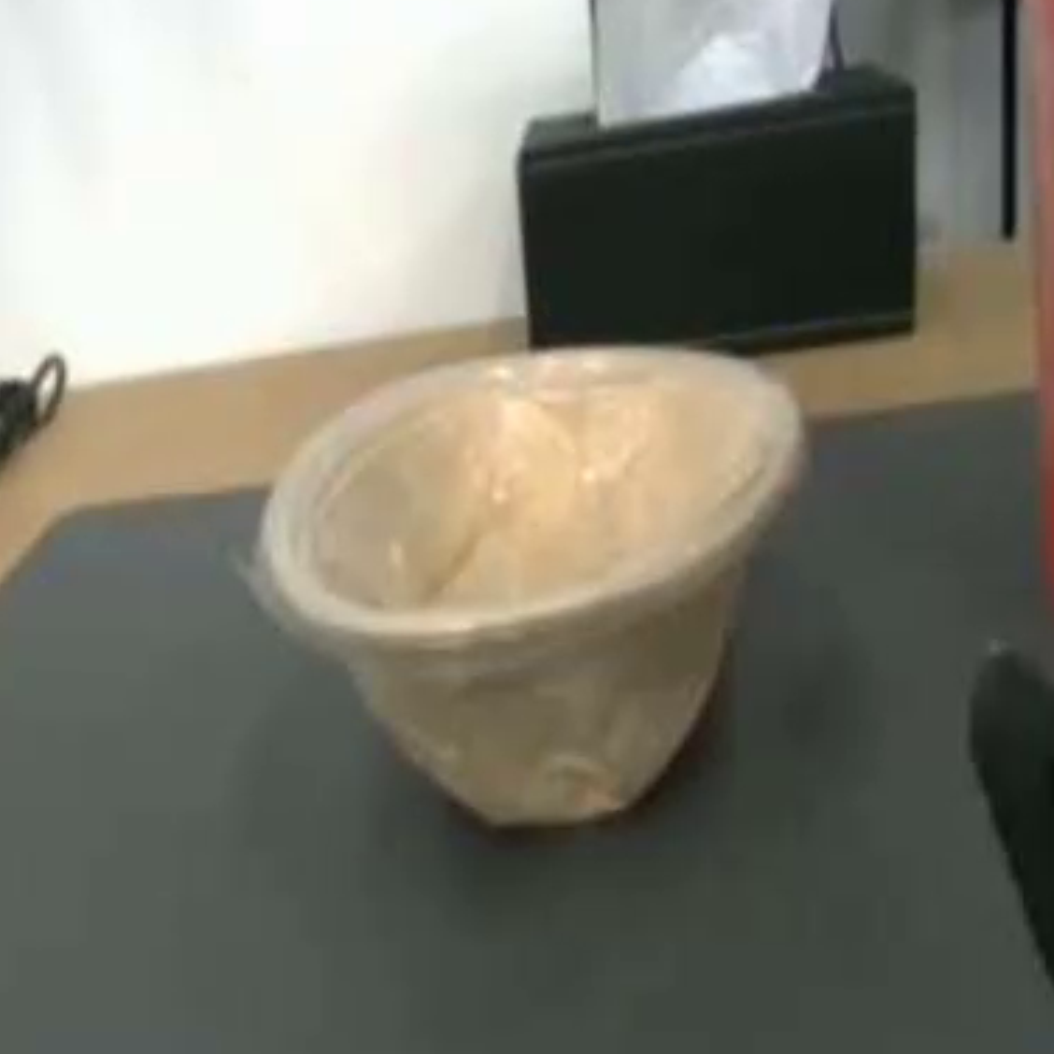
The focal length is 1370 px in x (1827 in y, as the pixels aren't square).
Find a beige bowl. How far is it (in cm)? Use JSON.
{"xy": [514, 536], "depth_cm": 46.2}
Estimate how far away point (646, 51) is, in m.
0.723
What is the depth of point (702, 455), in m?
0.433
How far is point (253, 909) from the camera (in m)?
0.378
